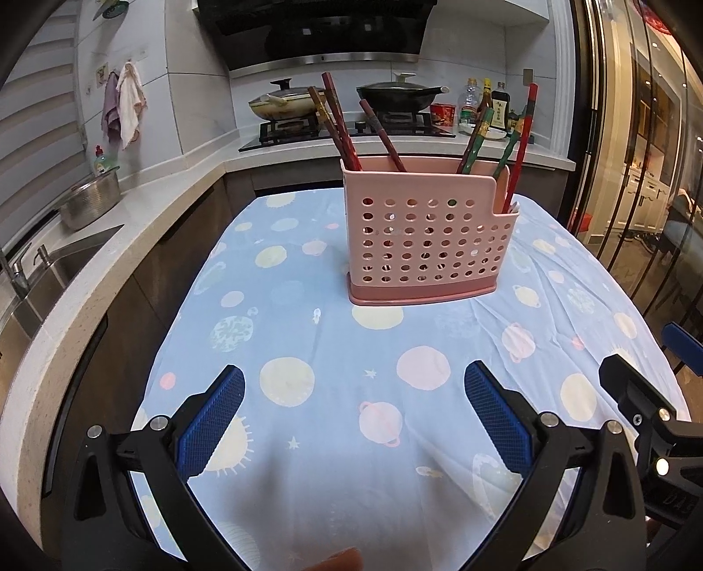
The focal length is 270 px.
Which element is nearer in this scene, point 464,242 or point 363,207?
point 363,207

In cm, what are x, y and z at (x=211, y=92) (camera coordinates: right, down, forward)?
(-58.3, -80.1, 79.7)

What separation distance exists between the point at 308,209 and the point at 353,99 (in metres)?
0.974

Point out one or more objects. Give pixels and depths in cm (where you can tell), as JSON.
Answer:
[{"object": "sink", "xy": [48, 272]}, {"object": "pink perforated utensil holder", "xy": [426, 237], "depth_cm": 24.2}, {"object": "steel pot", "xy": [88, 202]}]

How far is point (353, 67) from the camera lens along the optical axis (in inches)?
38.29

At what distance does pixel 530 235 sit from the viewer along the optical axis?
401 mm

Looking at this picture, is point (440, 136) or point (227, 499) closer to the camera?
point (227, 499)

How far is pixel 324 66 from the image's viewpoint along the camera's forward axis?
962mm

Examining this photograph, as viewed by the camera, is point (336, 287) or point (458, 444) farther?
point (336, 287)

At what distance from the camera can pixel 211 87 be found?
78.0 centimetres

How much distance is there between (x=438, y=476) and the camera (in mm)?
154

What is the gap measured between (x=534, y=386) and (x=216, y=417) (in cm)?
25.4

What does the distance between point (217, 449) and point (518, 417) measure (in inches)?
8.40

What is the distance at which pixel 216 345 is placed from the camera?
0.829ft

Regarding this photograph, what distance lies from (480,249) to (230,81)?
1382 millimetres

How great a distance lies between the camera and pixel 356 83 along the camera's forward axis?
1.029 m

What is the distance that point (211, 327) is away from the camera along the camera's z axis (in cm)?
27.2

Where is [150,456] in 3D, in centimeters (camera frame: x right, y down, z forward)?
(-5.6, 4.7, 4.7)
